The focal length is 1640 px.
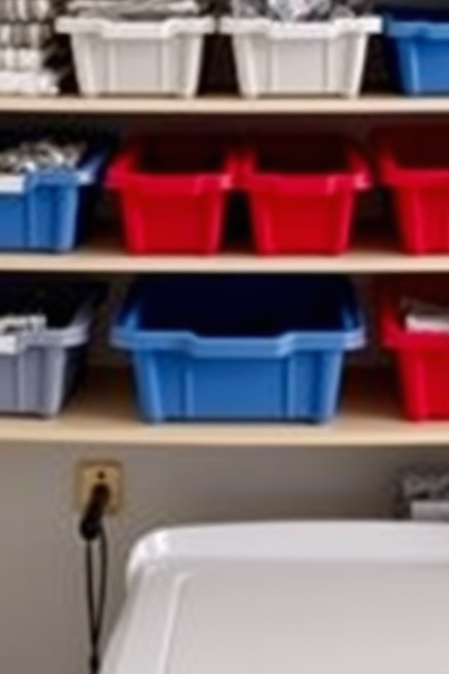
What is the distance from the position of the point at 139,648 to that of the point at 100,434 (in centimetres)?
28

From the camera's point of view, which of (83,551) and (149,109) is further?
(83,551)

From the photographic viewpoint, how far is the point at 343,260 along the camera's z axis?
207 centimetres

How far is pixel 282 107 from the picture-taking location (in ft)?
6.65

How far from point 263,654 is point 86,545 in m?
0.47

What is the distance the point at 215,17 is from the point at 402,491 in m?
0.75

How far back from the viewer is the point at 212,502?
2409mm

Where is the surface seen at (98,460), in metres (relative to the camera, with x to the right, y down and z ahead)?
(-0.18, 0.17, 2.39)

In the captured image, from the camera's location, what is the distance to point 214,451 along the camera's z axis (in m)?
2.40

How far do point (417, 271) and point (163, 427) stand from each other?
384mm

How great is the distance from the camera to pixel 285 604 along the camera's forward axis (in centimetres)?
216

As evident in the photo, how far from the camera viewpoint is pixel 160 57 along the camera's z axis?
2025 millimetres

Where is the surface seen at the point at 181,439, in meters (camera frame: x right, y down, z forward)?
(-0.06, 0.13, 2.12)

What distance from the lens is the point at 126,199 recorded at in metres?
2.07

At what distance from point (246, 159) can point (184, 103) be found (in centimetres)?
16

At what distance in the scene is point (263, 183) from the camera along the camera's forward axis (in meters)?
2.05

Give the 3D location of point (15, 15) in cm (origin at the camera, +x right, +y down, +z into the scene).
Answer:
(-27, -41, 205)

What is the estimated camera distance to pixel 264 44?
2.01 m

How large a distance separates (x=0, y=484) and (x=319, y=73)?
0.79 m
